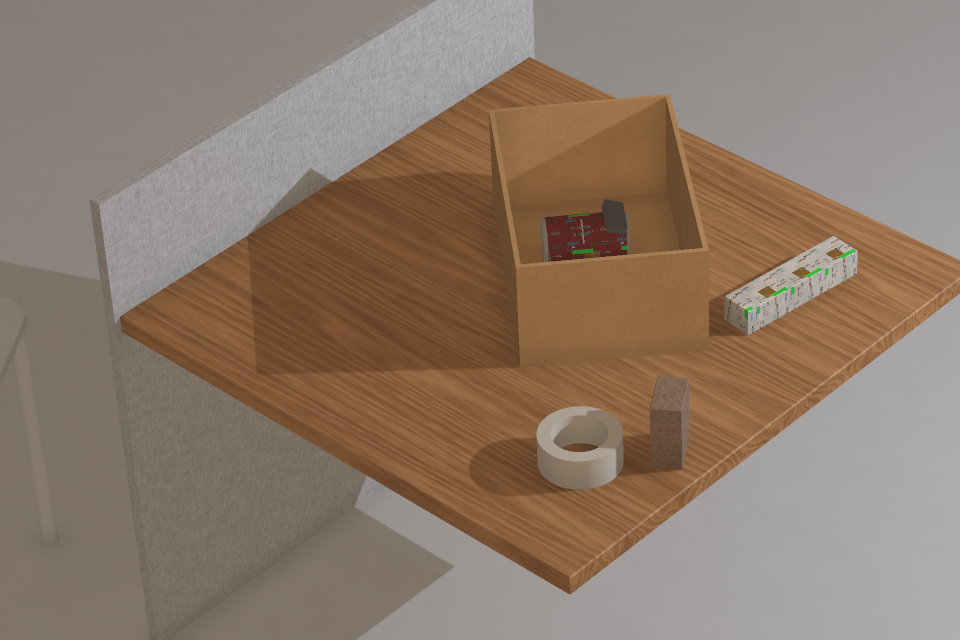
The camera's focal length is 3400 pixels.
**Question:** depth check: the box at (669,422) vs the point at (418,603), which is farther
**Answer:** point at (418,603)

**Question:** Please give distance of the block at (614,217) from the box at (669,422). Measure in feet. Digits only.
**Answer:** 1.5

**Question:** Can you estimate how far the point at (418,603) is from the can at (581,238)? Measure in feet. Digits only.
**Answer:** 2.4

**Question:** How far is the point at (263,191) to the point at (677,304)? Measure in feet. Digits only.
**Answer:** 2.2

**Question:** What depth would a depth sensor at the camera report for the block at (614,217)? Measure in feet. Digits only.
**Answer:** 15.7

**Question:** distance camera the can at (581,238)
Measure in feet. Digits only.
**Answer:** 15.7

